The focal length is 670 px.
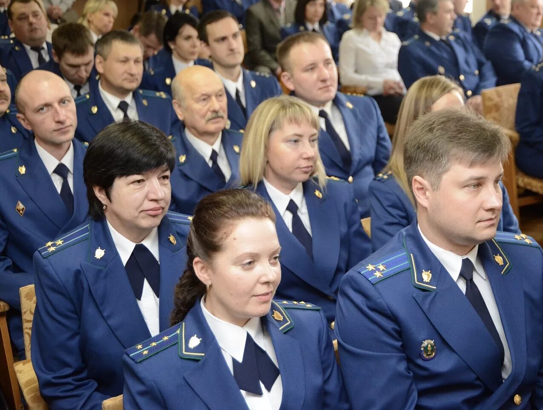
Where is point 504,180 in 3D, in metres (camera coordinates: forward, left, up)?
(3.75, -1.31, 0.14)

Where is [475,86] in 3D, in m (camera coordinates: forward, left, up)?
(5.49, -1.68, 0.97)

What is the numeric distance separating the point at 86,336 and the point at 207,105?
1458 mm

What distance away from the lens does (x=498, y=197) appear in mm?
1569

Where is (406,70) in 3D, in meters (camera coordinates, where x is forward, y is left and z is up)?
(5.20, -1.05, 1.04)

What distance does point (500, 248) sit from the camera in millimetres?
1727

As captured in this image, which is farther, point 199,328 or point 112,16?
point 112,16

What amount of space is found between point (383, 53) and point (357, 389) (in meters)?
4.11

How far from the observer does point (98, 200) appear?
2.00 meters

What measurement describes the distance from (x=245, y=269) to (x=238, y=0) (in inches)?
212

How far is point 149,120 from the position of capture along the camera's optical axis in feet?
12.2

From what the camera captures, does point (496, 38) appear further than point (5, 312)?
Yes

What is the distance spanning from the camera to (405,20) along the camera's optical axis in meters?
6.73

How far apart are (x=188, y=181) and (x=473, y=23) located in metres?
5.79

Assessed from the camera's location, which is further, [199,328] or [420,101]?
[420,101]

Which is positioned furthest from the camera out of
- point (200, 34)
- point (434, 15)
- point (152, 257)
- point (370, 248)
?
point (434, 15)

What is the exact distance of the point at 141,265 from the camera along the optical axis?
199 cm

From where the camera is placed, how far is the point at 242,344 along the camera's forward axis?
1.54m

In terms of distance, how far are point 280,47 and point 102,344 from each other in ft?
6.61

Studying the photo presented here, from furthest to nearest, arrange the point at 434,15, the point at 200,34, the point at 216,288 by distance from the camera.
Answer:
1. the point at 434,15
2. the point at 200,34
3. the point at 216,288

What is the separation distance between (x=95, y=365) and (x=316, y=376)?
2.32 feet

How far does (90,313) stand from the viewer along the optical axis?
1913mm

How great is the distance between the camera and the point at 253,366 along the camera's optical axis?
151cm
